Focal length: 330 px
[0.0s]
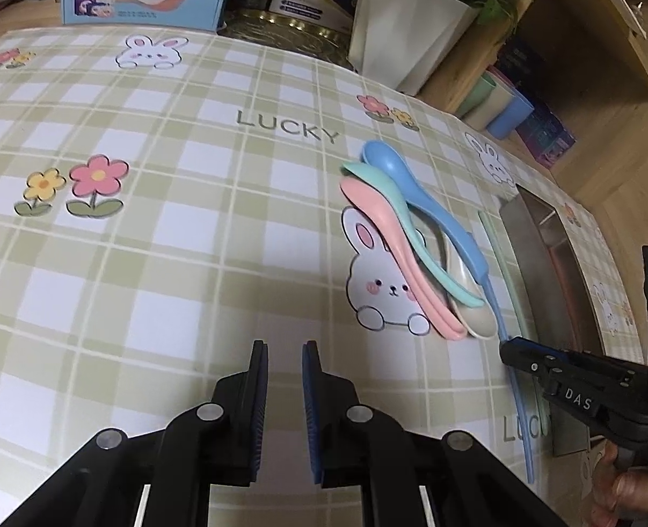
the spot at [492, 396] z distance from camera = 208 millimeters
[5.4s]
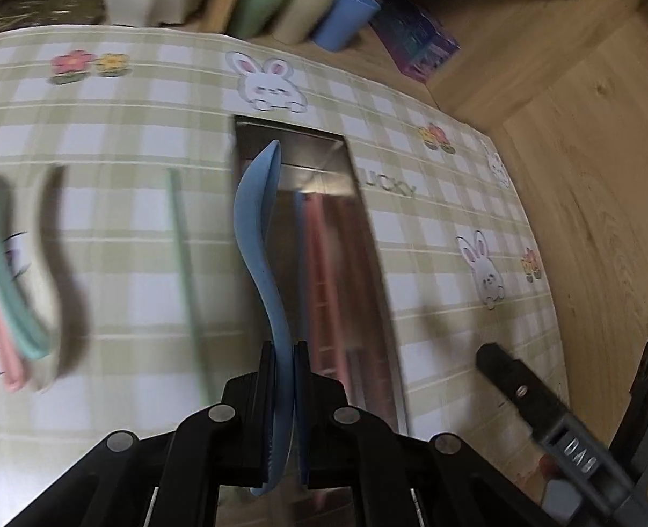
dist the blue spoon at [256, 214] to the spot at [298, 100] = 238 millimeters
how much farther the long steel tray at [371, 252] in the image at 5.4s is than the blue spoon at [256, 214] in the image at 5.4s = 100 millimeters
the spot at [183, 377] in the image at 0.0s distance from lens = 139 millimeters
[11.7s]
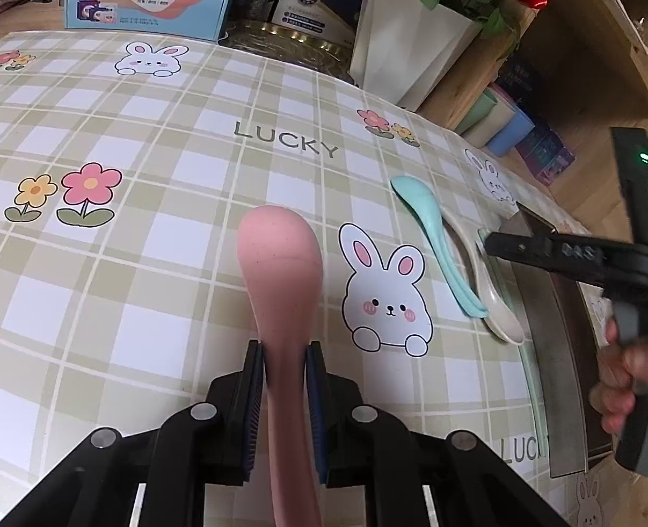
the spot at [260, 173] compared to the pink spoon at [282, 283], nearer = the pink spoon at [282, 283]
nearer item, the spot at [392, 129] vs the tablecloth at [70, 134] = the tablecloth at [70, 134]
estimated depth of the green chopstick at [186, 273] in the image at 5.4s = 193 millimeters
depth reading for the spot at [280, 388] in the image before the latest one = 108 millimeters
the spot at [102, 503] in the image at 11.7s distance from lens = 42 millimeters
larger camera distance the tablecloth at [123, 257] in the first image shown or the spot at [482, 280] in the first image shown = the spot at [482, 280] in the first image shown
